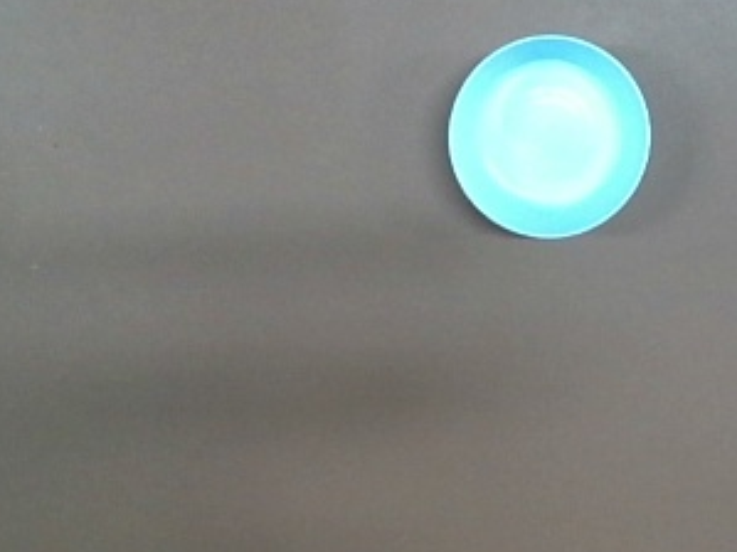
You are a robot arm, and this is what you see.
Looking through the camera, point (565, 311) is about 61cm away.
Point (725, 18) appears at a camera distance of 56cm.
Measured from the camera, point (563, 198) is 59cm away.
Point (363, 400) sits 65cm from the camera.
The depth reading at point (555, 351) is 62cm.
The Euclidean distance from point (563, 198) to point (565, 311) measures 8cm.
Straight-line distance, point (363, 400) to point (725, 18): 34cm.
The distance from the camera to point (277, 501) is 67cm.
